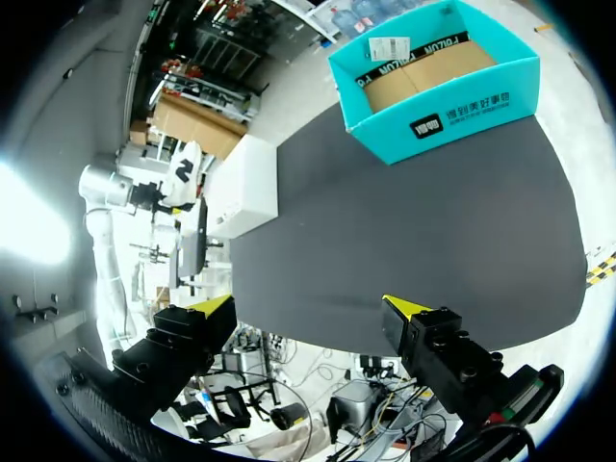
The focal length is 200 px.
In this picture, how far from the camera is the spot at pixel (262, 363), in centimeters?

173.4 cm

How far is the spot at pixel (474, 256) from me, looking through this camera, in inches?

10.4 in

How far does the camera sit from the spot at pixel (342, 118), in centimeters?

54.0 cm

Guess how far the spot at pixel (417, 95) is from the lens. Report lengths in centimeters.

22.0 cm

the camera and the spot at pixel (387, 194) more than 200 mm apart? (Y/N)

Y

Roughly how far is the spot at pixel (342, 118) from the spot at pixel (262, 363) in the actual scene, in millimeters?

2188 mm

